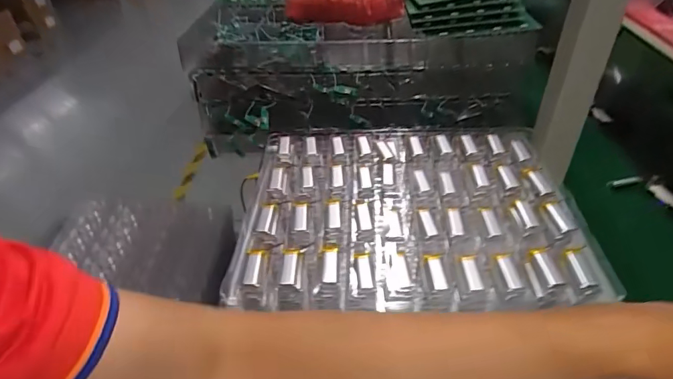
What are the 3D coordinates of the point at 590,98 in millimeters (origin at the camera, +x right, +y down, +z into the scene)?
(276, -99, 471)

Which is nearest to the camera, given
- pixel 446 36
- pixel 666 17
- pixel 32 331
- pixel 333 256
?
pixel 32 331

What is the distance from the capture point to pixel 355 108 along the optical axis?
0.609 metres

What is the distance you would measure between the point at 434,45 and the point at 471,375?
41.7 cm

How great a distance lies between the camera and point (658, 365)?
0.206 meters

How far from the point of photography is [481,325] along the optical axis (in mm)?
245

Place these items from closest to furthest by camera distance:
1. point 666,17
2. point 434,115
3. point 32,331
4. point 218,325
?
point 32,331 < point 218,325 < point 434,115 < point 666,17

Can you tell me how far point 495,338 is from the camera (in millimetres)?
234

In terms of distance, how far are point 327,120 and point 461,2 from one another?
22.6cm

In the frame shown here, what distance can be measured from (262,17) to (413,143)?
320 mm

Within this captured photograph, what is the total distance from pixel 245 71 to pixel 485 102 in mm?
323

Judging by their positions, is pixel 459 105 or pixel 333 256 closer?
pixel 333 256

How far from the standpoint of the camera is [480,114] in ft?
1.963

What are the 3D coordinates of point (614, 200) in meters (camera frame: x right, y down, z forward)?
(0.368, 0.015, 0.569)

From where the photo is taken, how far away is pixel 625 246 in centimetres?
56.8

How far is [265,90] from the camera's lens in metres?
0.597

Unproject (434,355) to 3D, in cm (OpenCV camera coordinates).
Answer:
(5.5, 9.3, 24.3)

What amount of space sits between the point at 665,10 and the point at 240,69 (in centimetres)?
110.7

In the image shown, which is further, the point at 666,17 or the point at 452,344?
the point at 666,17

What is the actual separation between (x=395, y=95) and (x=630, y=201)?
1.107 ft

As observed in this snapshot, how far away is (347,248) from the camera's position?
1.291 ft

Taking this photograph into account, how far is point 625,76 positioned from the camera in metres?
1.091

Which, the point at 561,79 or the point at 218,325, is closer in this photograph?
the point at 218,325
